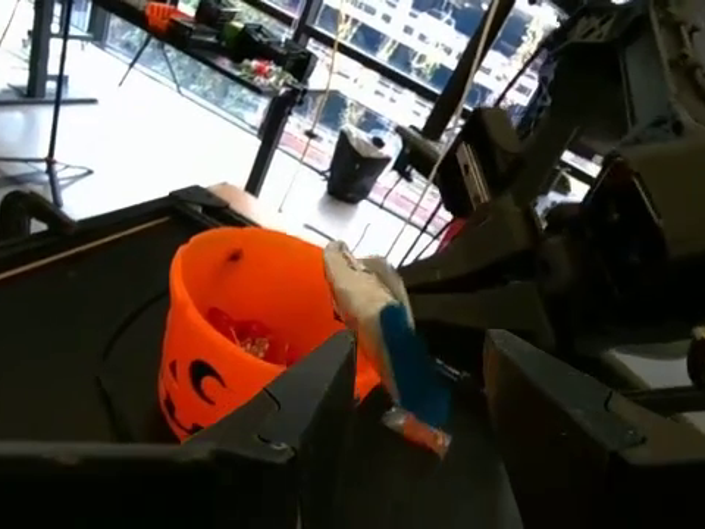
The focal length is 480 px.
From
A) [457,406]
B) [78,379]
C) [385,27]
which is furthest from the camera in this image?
[385,27]

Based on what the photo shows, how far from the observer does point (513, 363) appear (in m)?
0.08

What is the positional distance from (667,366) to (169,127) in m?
3.06

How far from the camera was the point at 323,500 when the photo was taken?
0.08m

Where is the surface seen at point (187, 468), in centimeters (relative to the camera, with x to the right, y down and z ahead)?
(-1.2, 1.5, 3.5)

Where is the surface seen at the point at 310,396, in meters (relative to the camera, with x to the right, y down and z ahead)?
(-0.006, 0.020, 0.072)

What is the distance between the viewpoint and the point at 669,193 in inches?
6.02

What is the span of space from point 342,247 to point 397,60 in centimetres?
343.5

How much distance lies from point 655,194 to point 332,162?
3143 mm

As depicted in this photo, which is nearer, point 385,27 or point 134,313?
point 134,313

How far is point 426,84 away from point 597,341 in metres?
3.36

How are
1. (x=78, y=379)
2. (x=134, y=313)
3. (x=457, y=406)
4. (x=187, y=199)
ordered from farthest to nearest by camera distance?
(x=187, y=199)
(x=457, y=406)
(x=134, y=313)
(x=78, y=379)

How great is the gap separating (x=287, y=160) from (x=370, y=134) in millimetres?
638

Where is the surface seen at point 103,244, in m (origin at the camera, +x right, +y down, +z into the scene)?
(-0.271, -0.022, 0.520)

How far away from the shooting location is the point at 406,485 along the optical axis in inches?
16.59

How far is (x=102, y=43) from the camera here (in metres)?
3.65

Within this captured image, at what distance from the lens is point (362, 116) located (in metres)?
3.46

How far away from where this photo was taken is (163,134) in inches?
116.06

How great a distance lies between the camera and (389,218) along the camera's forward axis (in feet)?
10.97

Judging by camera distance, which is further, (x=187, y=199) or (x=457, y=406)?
(x=187, y=199)

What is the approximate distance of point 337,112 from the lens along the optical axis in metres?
3.50

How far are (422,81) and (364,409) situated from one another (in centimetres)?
316.9

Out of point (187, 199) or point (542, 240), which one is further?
point (187, 199)
